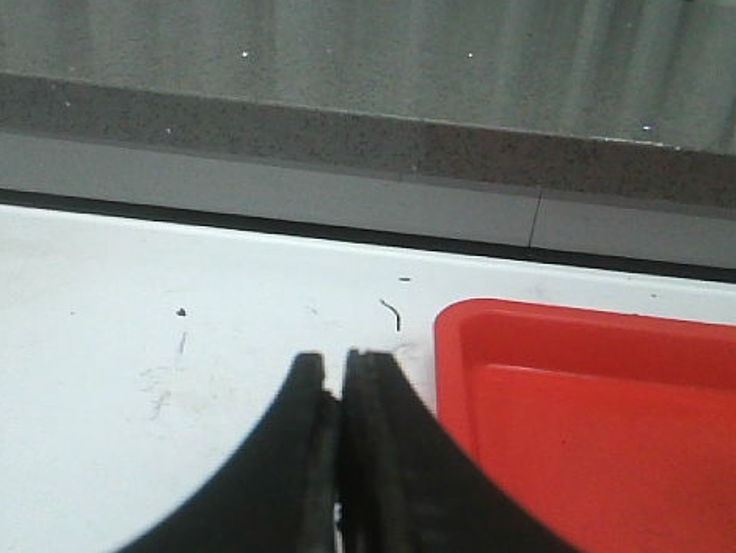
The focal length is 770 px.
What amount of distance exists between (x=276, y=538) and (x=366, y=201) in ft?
1.573

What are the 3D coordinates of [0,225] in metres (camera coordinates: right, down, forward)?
(-0.250, -0.035, 0.519)

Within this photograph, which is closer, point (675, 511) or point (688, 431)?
point (675, 511)

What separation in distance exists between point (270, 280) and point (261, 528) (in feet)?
1.392

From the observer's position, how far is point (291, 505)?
77 mm

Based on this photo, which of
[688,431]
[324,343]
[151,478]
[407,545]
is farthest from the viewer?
[324,343]

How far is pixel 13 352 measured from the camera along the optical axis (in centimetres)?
40.2

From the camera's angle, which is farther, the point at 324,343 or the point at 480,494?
the point at 324,343

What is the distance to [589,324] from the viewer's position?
425 mm

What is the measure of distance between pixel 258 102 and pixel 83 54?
0.155 m

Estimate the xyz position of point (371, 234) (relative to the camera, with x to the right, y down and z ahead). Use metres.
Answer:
(0.002, -0.030, 0.559)

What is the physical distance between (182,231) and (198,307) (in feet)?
0.327

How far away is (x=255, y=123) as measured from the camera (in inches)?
20.03

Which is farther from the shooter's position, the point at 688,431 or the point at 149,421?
the point at 688,431

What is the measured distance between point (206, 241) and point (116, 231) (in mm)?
62

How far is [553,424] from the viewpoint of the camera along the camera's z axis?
39.4 cm

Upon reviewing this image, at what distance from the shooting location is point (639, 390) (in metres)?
0.428

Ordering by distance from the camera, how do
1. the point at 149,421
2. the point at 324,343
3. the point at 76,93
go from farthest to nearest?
the point at 76,93 > the point at 324,343 > the point at 149,421

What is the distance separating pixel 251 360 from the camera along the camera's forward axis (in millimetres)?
418

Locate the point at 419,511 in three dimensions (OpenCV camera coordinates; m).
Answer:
(0.005, 0.023, 0.077)

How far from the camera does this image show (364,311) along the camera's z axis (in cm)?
47.2

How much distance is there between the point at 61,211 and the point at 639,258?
0.415 m

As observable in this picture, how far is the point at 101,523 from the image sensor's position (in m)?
0.314
